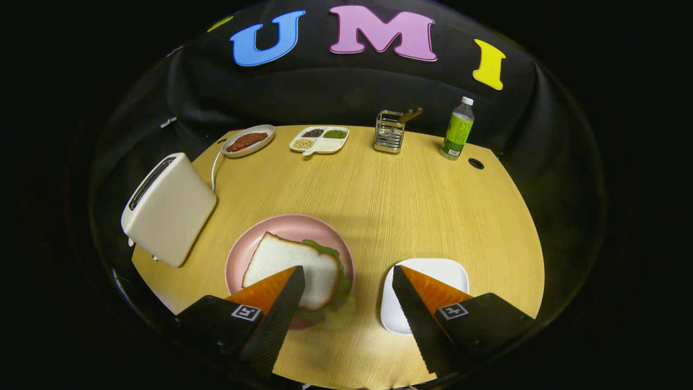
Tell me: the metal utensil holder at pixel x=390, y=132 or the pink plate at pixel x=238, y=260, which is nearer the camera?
pink plate
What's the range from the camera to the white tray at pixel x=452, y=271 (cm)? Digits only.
22.2
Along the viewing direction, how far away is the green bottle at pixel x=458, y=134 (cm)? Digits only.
38.0
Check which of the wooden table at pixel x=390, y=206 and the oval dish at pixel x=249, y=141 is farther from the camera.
oval dish
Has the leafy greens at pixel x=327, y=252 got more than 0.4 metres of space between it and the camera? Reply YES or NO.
NO
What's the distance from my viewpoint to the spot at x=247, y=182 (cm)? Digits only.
38.8
